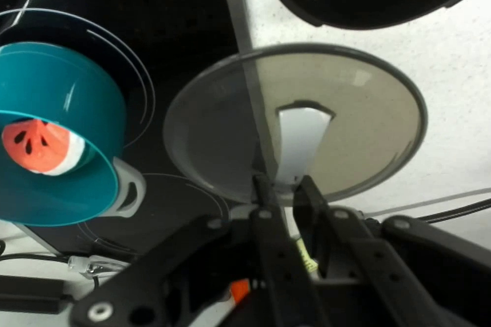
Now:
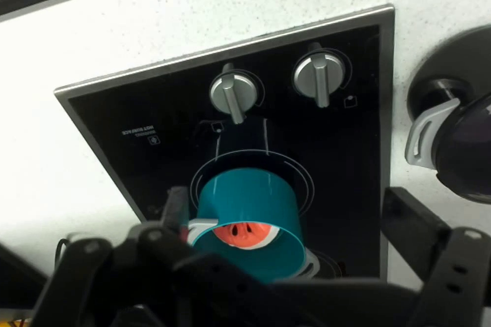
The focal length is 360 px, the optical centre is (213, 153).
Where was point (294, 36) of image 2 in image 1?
out of view
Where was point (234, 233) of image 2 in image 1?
[28, 150]
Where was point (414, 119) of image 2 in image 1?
out of view
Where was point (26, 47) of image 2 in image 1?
out of view
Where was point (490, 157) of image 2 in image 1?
out of view
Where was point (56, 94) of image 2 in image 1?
out of view
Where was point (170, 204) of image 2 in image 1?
on the gripper
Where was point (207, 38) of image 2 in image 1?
out of view
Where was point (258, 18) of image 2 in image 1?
out of view
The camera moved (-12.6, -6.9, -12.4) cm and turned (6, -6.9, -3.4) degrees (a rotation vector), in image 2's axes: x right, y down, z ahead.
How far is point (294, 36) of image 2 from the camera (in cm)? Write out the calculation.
In image 1: out of view, so can't triangulate
Depth by eye ≈ 29.0 cm
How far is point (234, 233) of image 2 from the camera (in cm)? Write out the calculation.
In image 1: (28, 150)
Lens distortion: small
Corrected for the turn = (28, 150) rotated by (-6, 6.9, 3.4) degrees = (79, 178)
Shift in x = 79 - 234 = -155 px
Pixels from centre = 79 - 213 = -134 px
Depth = (focal length × move right - pixels from centre × move ahead) / shift = (360 × (-12.6) - (-134) × (-12.4)) / (-155) = (-4536 - 1661.6) / (-155) = -6197.6 / (-155) = 40.0 cm
